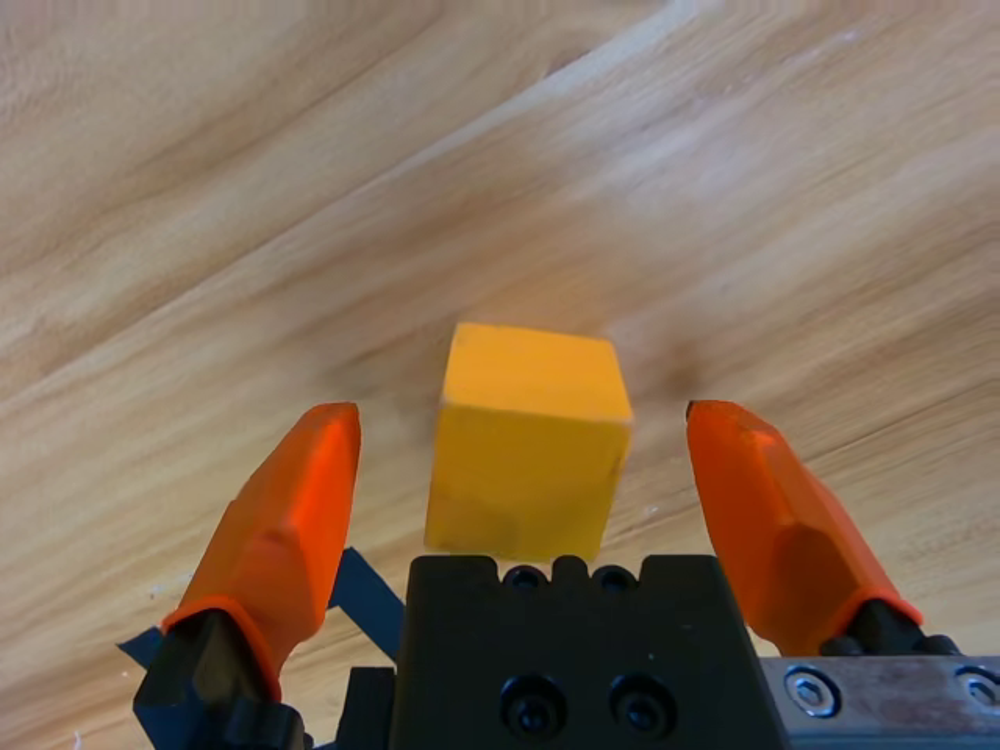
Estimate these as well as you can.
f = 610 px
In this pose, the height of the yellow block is 1.8 inches.
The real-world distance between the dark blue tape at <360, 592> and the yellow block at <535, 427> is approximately 4.5 inches.
